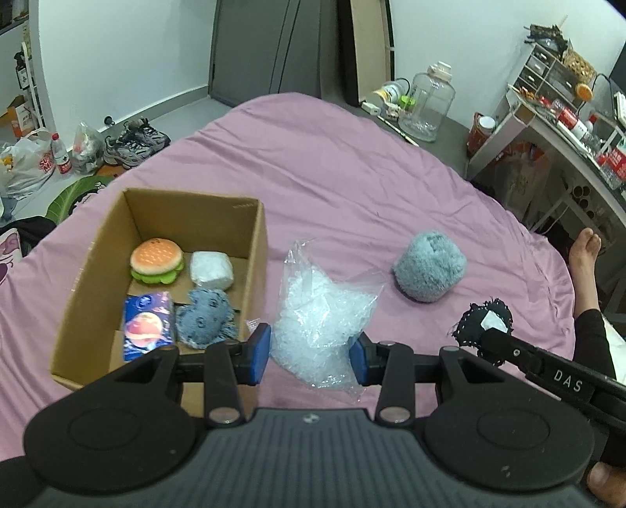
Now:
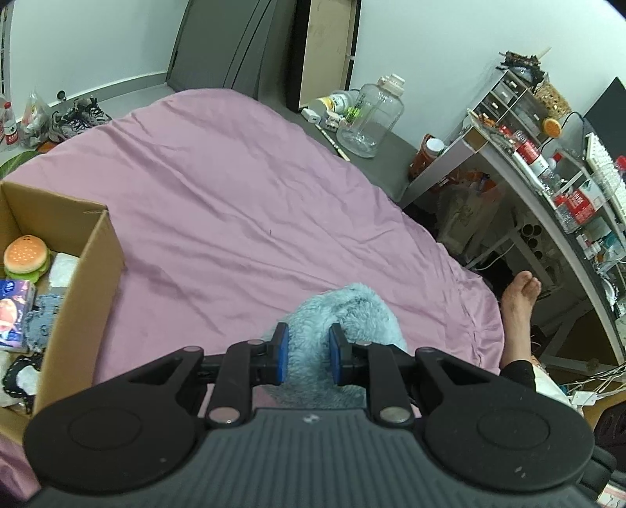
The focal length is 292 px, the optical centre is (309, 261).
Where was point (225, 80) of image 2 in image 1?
[270, 85]
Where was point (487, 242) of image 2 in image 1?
[542, 208]
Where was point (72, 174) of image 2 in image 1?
[177, 181]
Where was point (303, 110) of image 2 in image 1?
[363, 103]
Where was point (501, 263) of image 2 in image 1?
[558, 227]
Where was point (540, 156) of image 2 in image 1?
[579, 121]
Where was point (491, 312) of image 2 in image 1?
[559, 268]
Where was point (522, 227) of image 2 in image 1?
[573, 189]
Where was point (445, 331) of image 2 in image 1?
[526, 286]
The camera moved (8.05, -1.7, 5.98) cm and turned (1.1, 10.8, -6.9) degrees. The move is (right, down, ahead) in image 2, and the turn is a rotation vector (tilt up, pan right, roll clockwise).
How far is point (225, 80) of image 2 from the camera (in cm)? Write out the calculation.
Same point in image 1: (270, 85)
Lens distortion: too large to triangulate
Depth by eye ~ 114.9 cm
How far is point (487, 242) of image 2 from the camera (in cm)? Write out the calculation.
Same point in image 1: (542, 208)
Lens distortion: too large to triangulate
Depth by eye ~ 82.4 cm
